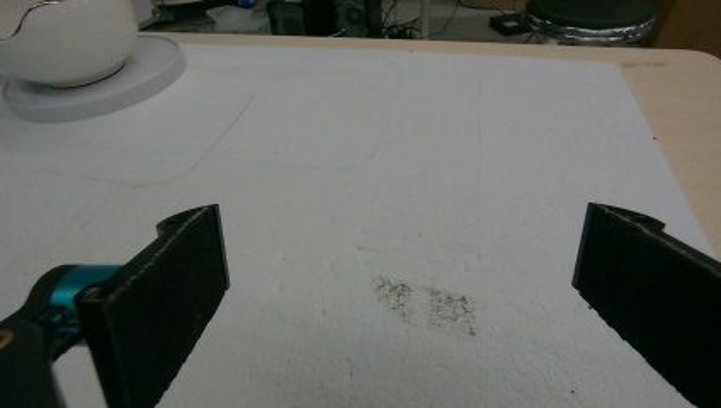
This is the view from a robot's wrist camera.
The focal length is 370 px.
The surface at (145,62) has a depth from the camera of 0.383m.
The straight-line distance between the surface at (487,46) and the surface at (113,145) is 0.394m.
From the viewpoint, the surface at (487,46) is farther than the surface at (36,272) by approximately 0.211m.
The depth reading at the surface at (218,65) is 0.400m.
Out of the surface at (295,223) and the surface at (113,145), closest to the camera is the surface at (295,223).
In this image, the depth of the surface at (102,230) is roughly 0.233m.
